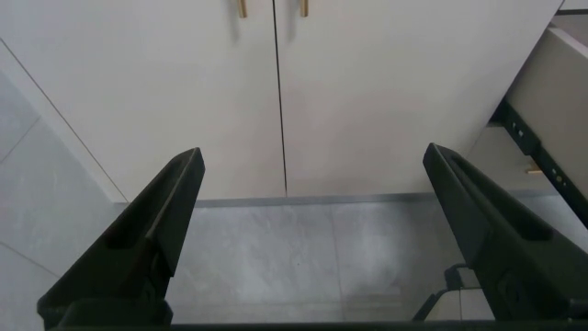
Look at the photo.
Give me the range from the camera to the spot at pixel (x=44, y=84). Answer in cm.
The depth is 46.1 cm.
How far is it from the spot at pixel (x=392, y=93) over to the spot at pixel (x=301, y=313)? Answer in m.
Approximately 0.492 m.
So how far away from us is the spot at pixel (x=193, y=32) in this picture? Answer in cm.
I'd say 41.5 cm.
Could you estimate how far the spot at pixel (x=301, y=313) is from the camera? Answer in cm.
Somewhere near 65.7 cm.
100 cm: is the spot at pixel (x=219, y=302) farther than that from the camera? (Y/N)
N
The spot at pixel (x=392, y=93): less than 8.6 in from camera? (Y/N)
N
